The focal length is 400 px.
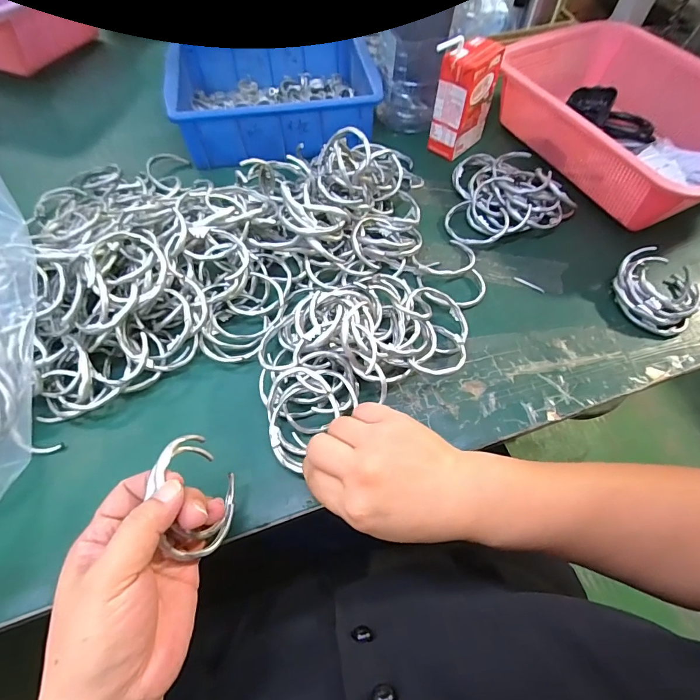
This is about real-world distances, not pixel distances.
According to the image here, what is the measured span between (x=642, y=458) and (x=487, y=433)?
988 millimetres

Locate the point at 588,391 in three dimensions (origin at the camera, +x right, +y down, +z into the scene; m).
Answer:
(0.207, 0.036, 0.347)

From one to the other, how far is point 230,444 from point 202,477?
32mm

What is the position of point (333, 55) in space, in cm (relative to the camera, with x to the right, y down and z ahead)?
(-2.2, -40.3, 54.7)

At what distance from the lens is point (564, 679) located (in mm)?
156

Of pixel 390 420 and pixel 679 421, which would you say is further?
pixel 679 421

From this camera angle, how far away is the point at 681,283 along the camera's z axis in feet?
1.29

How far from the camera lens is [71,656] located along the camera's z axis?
176 mm

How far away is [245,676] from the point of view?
0.785 ft

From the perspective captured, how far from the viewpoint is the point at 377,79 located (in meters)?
0.46

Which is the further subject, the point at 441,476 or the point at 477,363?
the point at 477,363

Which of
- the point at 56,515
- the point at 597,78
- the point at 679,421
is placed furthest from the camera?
the point at 679,421

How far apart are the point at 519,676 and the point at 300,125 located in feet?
1.68

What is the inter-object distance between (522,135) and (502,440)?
40.1 cm

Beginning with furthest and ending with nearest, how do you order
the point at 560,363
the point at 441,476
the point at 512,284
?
the point at 512,284, the point at 560,363, the point at 441,476

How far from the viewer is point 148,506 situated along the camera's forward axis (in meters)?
0.21

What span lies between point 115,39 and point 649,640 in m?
0.94

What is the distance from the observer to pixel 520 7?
1.849 feet

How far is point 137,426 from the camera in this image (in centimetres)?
32.6

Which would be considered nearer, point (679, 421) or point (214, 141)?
point (214, 141)

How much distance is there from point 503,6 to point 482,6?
0.03 meters

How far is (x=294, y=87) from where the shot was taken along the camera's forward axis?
21.15 inches

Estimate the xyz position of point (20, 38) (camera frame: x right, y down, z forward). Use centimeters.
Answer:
(-43.5, -41.0, 52.7)
